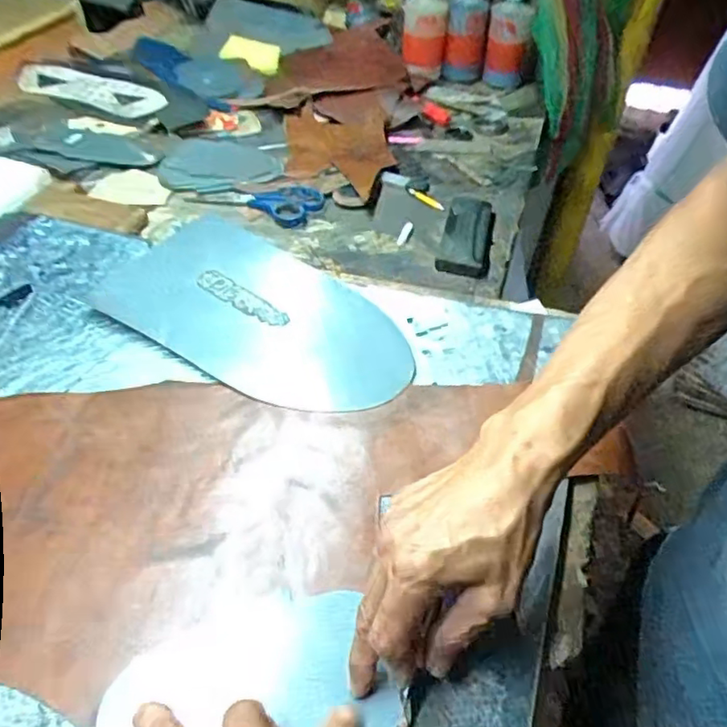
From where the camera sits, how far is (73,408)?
511mm

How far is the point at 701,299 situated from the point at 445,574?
0.21m

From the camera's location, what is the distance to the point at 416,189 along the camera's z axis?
80.9 centimetres

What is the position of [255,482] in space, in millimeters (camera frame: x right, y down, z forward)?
(-80, 89, 453)

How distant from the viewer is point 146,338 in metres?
0.56

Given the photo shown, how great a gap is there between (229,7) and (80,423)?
0.93 m

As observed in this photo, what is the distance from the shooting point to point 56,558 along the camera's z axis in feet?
1.37

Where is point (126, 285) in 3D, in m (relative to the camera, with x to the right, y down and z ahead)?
(-0.235, -0.077, 0.608)

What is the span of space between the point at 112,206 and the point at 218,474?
1.436 ft

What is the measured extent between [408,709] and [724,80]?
14.29 inches

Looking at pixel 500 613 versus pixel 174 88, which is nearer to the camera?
pixel 500 613

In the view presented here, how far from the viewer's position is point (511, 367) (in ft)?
1.72

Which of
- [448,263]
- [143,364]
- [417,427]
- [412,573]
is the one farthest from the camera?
[448,263]

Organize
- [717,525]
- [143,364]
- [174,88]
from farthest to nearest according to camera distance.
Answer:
[174,88] → [143,364] → [717,525]

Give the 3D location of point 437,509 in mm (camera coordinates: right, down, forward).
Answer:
(40, 79, 326)

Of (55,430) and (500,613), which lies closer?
(500,613)

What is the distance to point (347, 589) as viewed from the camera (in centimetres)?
39.5

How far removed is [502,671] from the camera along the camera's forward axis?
35.5 centimetres

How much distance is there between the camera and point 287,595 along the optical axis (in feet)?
1.30

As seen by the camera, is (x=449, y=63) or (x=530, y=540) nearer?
(x=530, y=540)

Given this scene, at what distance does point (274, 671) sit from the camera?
1.197 feet

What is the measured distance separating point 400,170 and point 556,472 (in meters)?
0.65

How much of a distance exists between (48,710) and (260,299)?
0.35m
